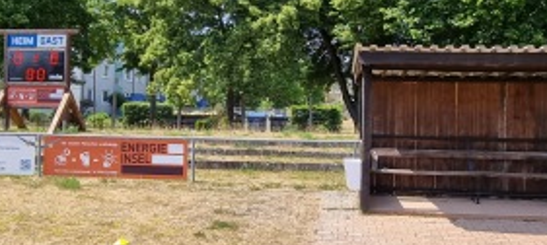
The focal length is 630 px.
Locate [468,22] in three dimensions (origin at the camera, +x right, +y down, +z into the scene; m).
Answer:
(6.83, -3.53, 22.02)

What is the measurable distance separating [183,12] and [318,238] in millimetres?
21591

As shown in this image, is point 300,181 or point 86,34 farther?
point 86,34

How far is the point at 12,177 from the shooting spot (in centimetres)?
1424

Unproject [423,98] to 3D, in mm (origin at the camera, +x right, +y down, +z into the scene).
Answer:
(2936, -483, 12355)

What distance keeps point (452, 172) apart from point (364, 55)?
333cm

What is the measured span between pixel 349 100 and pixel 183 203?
1833 centimetres

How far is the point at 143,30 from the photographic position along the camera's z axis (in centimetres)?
3426

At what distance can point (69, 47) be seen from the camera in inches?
779

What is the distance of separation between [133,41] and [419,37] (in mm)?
15712

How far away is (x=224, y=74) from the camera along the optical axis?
28.1m

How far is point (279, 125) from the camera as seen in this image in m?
38.4

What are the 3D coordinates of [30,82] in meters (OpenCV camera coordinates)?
(-7.74, -1.28, 20.00)

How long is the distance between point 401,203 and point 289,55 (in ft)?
52.4

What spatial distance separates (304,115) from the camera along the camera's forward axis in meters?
38.4

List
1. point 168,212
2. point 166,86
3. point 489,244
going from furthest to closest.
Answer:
point 166,86
point 168,212
point 489,244

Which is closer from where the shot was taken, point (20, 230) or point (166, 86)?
point (20, 230)

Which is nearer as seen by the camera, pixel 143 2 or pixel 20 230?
pixel 20 230

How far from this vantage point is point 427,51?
952cm

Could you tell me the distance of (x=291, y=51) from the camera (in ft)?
88.2

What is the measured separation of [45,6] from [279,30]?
49.5 ft

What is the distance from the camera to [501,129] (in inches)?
478

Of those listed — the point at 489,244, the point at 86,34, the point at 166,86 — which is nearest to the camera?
the point at 489,244
